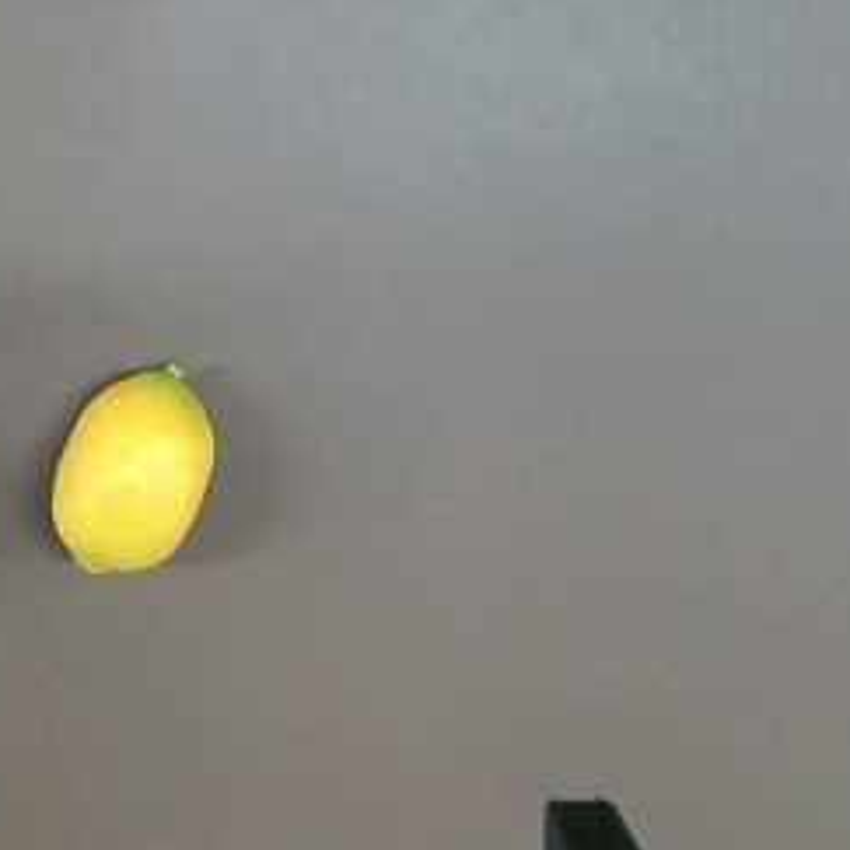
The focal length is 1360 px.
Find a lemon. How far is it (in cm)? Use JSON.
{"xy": [134, 473], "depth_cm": 54.8}
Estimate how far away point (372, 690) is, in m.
0.618
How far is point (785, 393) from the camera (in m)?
0.595
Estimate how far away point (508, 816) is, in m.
0.627
